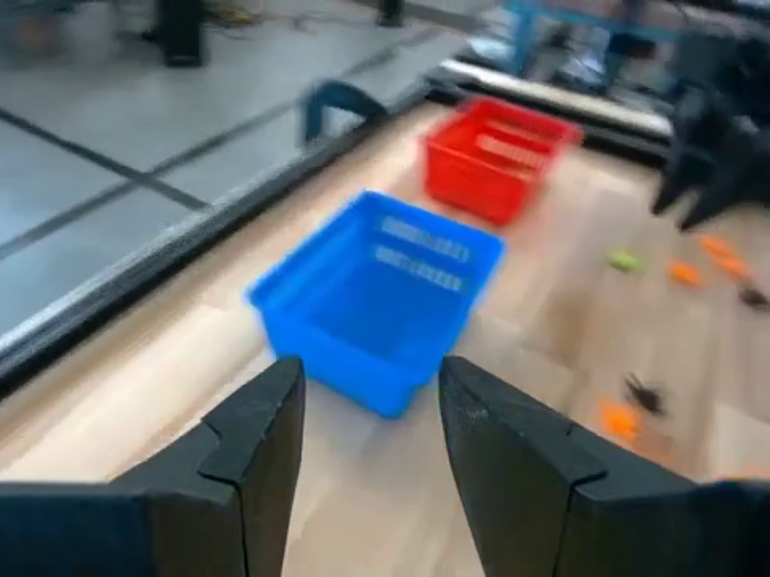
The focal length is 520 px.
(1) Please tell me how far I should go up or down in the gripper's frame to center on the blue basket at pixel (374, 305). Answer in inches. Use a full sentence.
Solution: In the gripper's own frame, the vertical correction needed to align with the blue basket at pixel (374, 305) is 3.3 inches down.
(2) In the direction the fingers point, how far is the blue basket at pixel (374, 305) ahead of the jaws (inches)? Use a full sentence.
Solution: The fingertips would draw even with the blue basket at pixel (374, 305) after a forward move of 10.2 inches.
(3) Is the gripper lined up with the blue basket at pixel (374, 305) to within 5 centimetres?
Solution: No.
